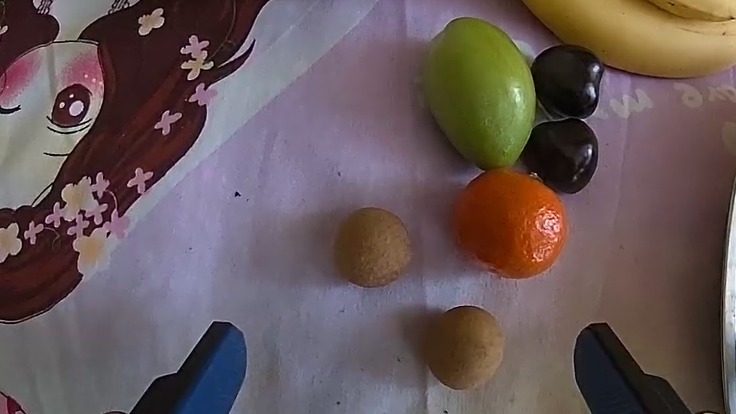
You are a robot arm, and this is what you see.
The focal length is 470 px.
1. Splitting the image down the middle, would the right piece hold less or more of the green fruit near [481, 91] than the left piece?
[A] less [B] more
[B] more
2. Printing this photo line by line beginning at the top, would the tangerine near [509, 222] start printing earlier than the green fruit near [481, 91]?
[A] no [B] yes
[A] no
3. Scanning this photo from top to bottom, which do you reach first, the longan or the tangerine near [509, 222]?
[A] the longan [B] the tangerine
[B] the tangerine
